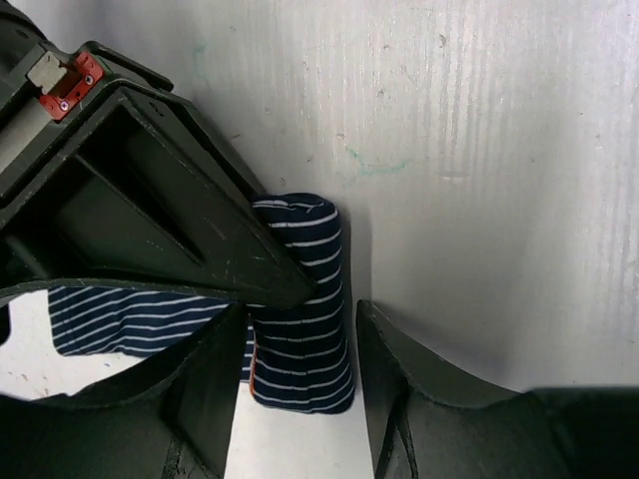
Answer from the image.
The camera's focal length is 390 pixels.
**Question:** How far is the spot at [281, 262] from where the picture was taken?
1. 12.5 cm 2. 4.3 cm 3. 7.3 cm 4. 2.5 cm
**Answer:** 1

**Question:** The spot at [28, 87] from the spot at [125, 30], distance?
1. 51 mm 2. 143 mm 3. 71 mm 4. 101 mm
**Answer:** 4

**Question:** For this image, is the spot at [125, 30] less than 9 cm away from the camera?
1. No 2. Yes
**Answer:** 1

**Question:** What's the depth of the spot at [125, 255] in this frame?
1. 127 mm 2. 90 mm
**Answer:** 1

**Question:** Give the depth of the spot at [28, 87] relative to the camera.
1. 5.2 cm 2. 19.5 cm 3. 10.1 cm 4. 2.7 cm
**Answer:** 3

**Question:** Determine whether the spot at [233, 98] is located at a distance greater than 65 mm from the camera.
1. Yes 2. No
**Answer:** 1

